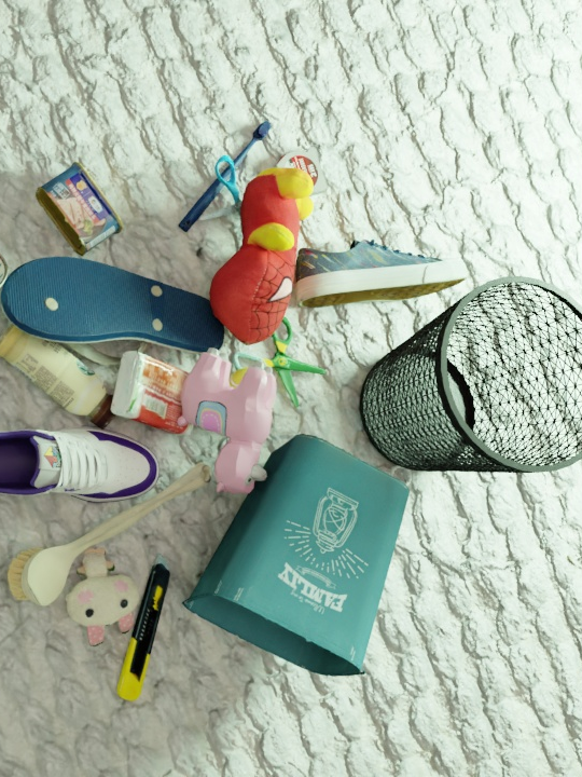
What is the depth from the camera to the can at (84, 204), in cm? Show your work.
Edge pixels: (54, 177), (101, 242)
Real size across the line of sight ≈ 9.8 cm
Size in the image = √((101 − 54)² + (242 − 177)²) = 80 px
Focal length ≈ 990 px
Depth = focal length × real size ÷ size in the image = 990 × 9.8 ÷ 80 = 121.3 cm
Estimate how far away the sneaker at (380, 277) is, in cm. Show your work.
Edge pixels: (295, 283), (466, 267)
Real size across the line of sight ≈ 22.2 cm
Size in the image = √((466 − 295)² + (283 − 267)²) = 172 px
Depth = focal length × real size ÷ size in the image = 990 × 22.2 ÷ 172 = 127.8 cm
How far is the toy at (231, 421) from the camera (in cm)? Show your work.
Edge pixels: (217, 354), (217, 491)
Real size across the line of sight ≈ 15.9 cm
Size in the image = 491 − 354 = 137 px
Depth = focal length × real size ÷ size in the image = 990 × 15.9 ÷ 137 = 114.9 cm
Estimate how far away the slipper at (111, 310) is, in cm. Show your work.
Edge pixels: (0, 296), (212, 310)
Real size across the line of sight ≈ 25.6 cm
Size in the image = √((212 − 0)² + (310 − 296)²) = 212 px
Depth = focal length × real size ÷ size in the image = 990 × 25.6 ÷ 212 = 119.5 cm
